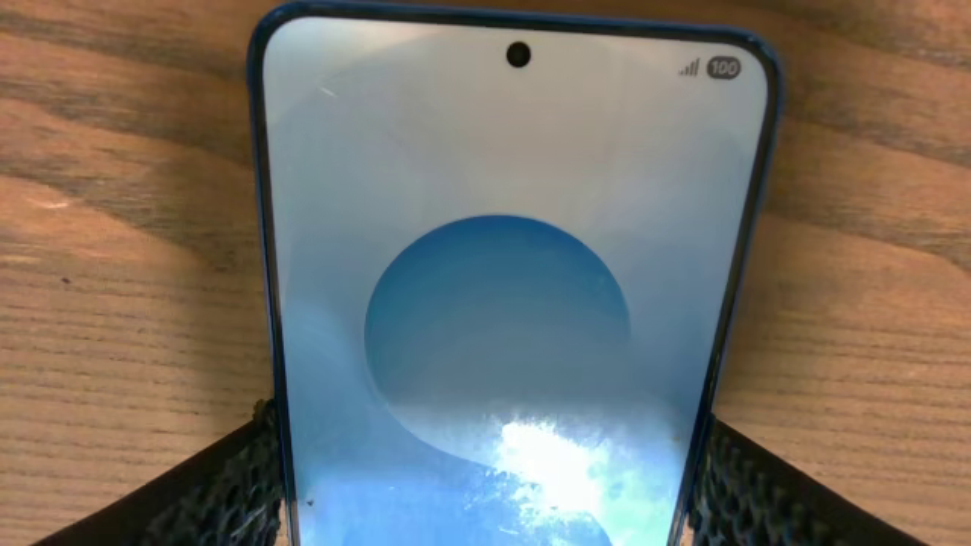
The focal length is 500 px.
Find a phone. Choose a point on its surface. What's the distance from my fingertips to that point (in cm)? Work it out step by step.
Where the fingertips would meet: at (484, 448), depth ≈ 9.5 cm
Phone: at (513, 156), depth ≈ 7.4 cm
Forward = object depth - fingertip depth = 7.4 - 9.5 = -2.1 cm
Right of the fingertips ≈ 0.5 cm
Down from the fingertips ≈ -5.1 cm
Distance = √(forward² + right² + down²) = √((-2.1)² + 0.5² + (-5.1)²) = 5.5 cm
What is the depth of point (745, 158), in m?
0.077
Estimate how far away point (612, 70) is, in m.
0.071
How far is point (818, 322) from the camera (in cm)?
9.0
